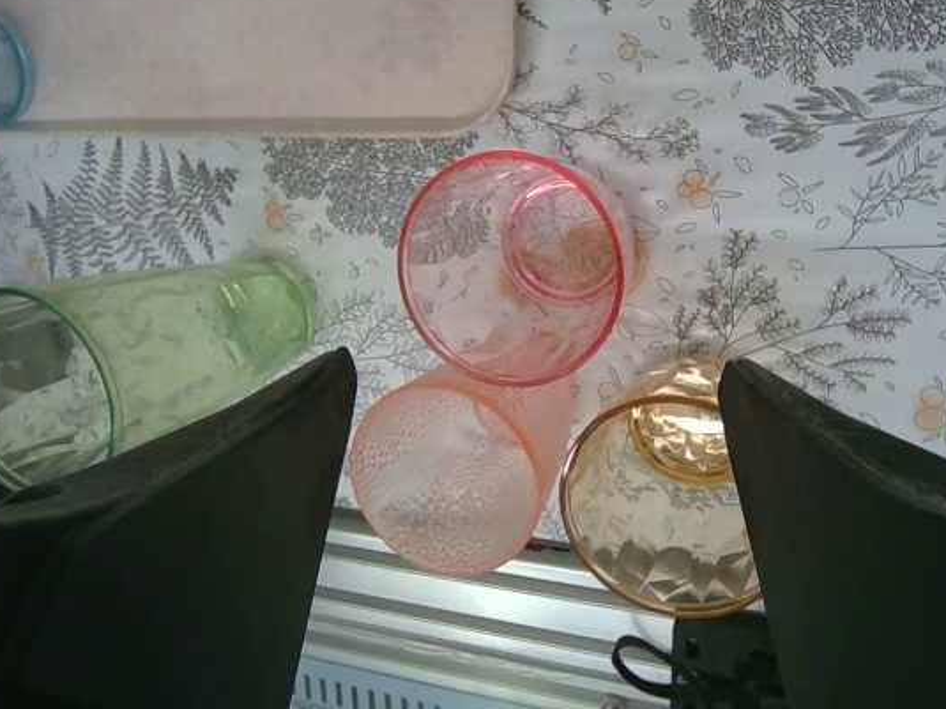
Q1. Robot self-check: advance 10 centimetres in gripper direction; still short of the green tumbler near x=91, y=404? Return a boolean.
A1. false

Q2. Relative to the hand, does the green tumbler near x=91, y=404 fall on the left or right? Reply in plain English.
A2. To line up with the green tumbler near x=91, y=404, the gripper must shift left.

